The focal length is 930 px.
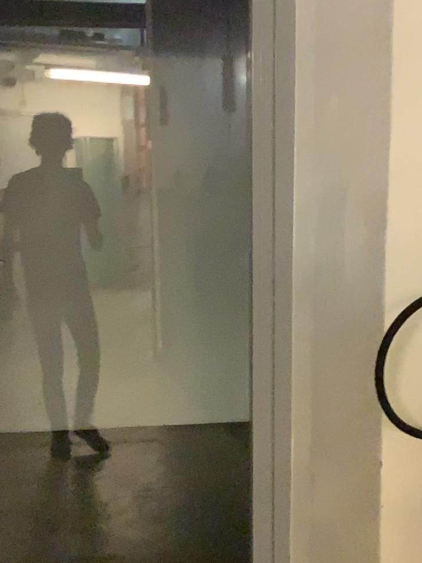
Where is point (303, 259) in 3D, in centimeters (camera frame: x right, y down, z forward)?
(23, -6, 235)

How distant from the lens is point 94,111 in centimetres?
463

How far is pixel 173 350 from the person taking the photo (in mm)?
4825

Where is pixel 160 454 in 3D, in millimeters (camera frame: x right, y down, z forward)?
(-246, 839, 4463)

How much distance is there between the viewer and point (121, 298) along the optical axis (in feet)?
15.6

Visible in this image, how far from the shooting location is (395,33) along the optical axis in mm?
1771

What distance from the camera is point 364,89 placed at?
198 cm

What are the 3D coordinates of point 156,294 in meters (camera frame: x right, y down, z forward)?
(-0.28, 0.07, 4.76)

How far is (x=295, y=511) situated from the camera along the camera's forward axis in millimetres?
2543

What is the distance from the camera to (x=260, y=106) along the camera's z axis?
2588 millimetres

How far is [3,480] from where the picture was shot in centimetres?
420

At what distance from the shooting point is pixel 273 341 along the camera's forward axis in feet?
8.51
